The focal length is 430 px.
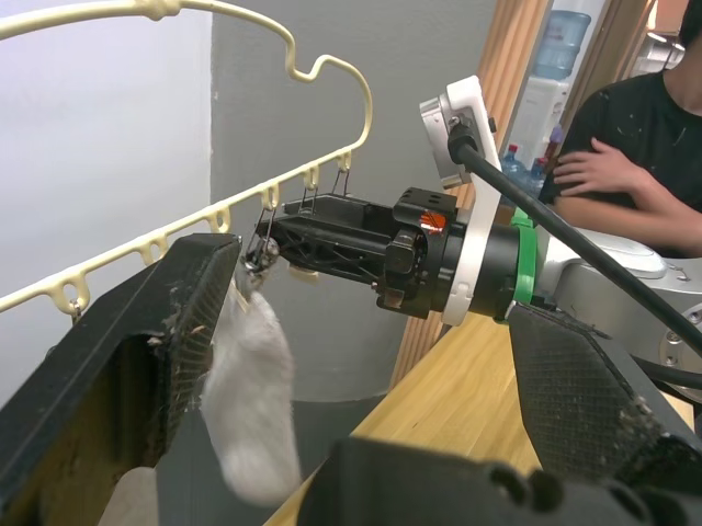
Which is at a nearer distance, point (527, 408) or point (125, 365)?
point (125, 365)

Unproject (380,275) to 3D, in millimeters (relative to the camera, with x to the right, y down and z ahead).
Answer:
(12, 6, 198)

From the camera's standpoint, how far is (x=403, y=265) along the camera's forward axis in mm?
190

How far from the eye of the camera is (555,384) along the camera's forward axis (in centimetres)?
8.5

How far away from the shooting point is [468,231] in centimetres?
19.7

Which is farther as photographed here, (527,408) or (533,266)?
(533,266)

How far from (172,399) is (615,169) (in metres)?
1.022

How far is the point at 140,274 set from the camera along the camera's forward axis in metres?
0.075

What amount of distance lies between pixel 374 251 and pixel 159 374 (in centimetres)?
13.9

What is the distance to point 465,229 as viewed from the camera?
198 millimetres

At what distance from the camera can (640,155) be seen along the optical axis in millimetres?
894

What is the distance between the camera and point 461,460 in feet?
0.178

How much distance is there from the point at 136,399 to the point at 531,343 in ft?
0.262

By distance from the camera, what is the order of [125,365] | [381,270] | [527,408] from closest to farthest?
[125,365] → [527,408] → [381,270]

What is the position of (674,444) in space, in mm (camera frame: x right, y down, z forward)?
(46, 26, 61)

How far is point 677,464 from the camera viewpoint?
2.42 inches

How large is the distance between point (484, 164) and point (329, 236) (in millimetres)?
76
